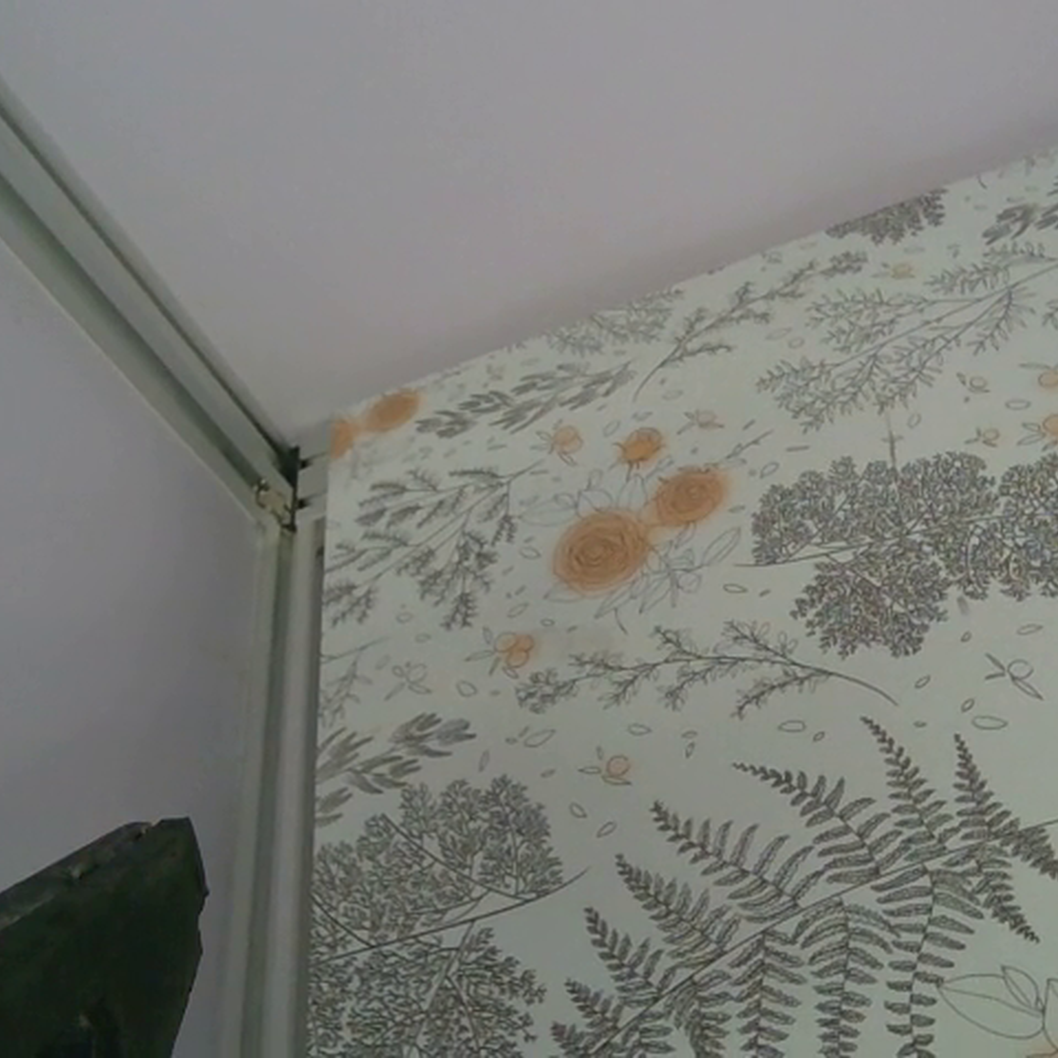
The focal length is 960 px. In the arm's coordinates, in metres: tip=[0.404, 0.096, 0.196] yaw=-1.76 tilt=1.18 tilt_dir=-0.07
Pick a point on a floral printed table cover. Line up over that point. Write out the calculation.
Floral printed table cover: pixel (1001, 527)
Spot straight below the gripper: below the picture
Error right in the picture ≈ 0.076 m
Error up in the picture ≈ 0.183 m
Picture right, in the arm's axes = (cos(yaw), sin(yaw)) = (cos(-1.76), sin(-1.76)) = (-0.188, -0.982)
Picture up, in the arm's axes = (-sin(yaw), cos(yaw)) = (0.982, -0.188)
Move = error right × picture right + error up × picture up = 0.076 × (-0.188, -0.982) + 0.183 × (0.982, -0.188) = (0.165, -0.109) m
Target = tip + move = (0.404, 0.096) + (0.165, -0.109) = (0.569, -0.013) m
Distance to move = √(0.165² + (-0.109)²) = 0.198 m
Lined up already (within 0.02 m)? 0.198 ≥ 0.02, so no
